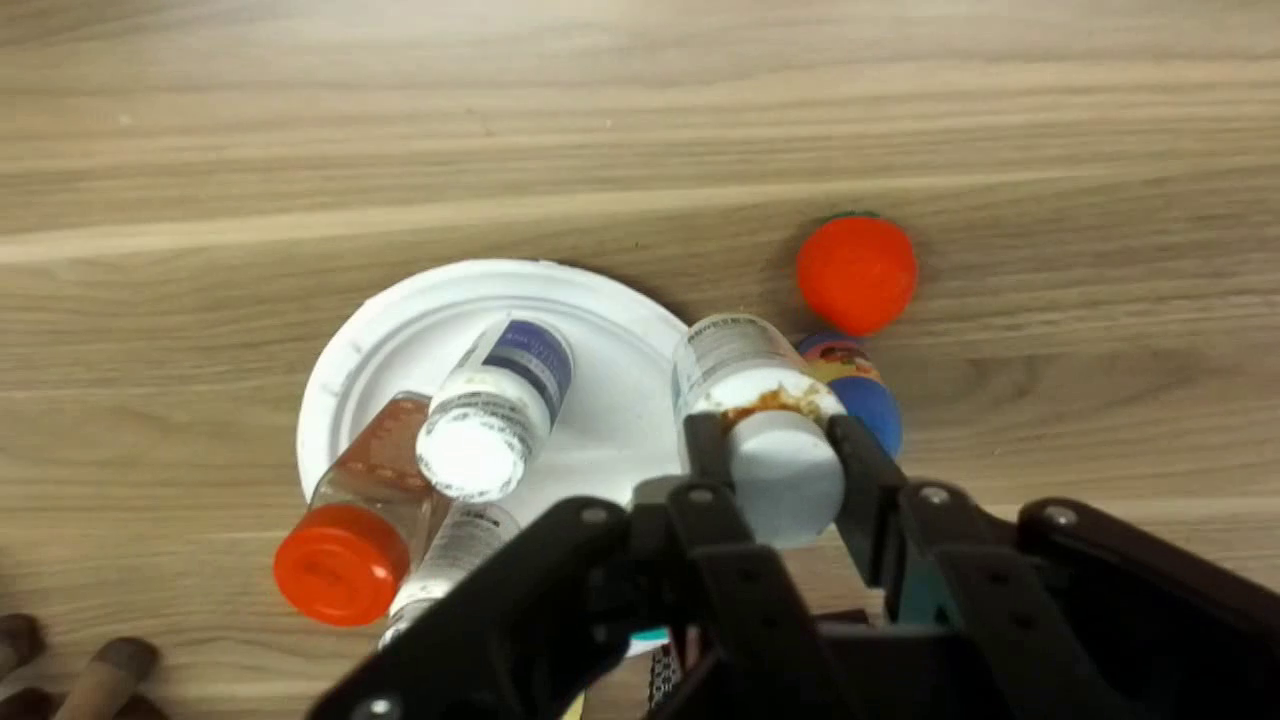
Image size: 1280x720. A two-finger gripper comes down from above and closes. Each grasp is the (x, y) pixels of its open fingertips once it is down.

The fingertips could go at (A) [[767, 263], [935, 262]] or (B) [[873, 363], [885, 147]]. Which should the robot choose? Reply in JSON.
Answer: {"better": "A", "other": "blocked"}

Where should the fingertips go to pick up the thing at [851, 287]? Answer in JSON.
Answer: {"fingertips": [[737, 273], [966, 258]]}

